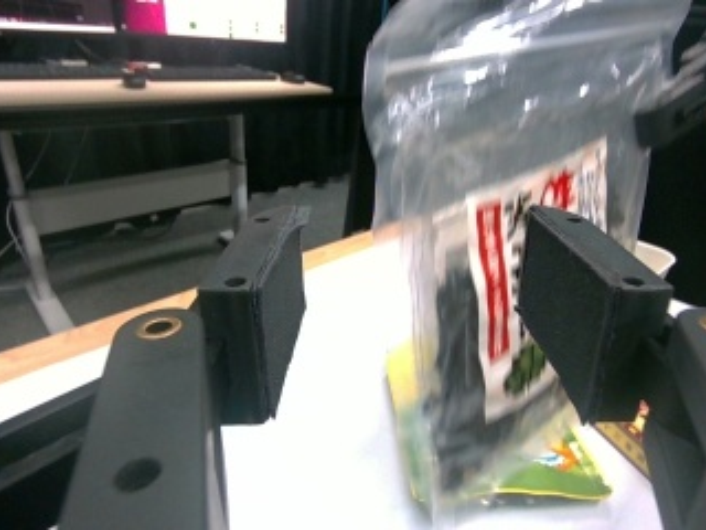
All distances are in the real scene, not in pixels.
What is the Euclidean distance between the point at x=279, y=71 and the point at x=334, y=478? roughly 2345 millimetres
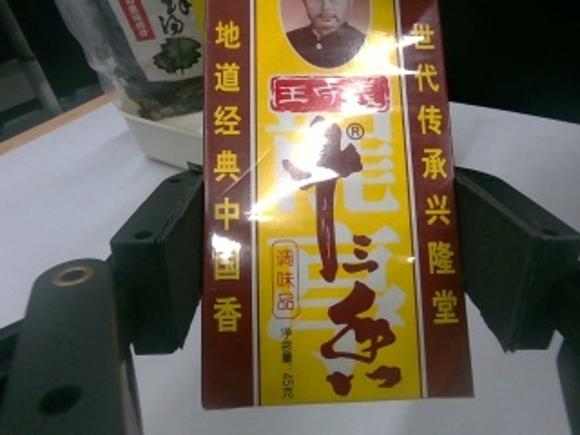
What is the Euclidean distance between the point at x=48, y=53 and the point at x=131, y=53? roughly 1692 millimetres
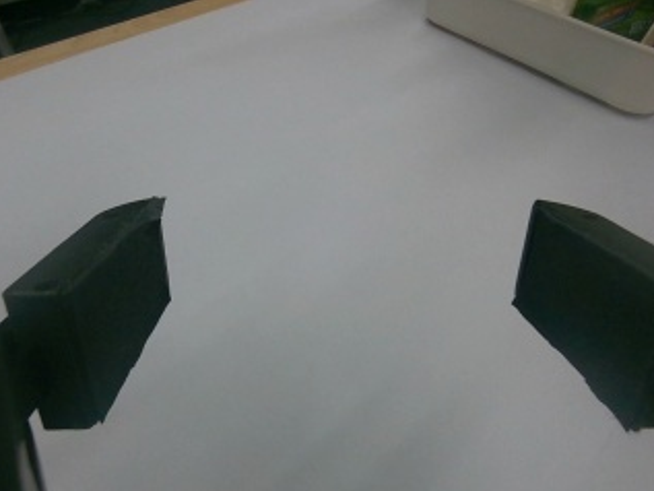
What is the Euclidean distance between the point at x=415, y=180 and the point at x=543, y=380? roughly 134 millimetres
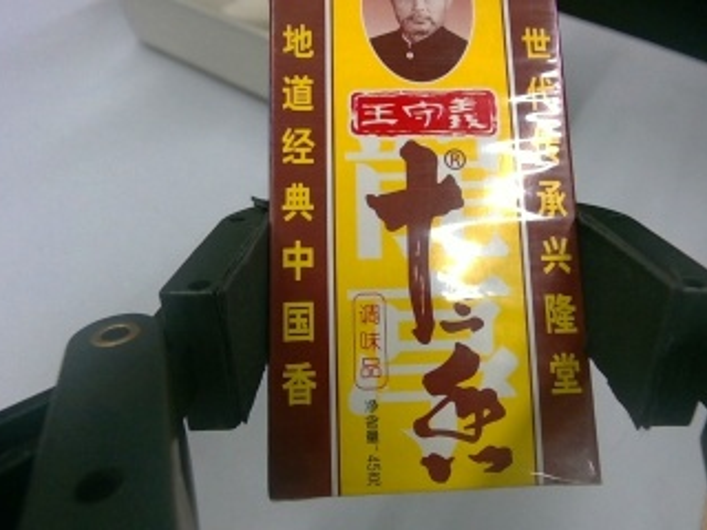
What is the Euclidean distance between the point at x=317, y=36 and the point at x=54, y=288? roughly 172 millimetres
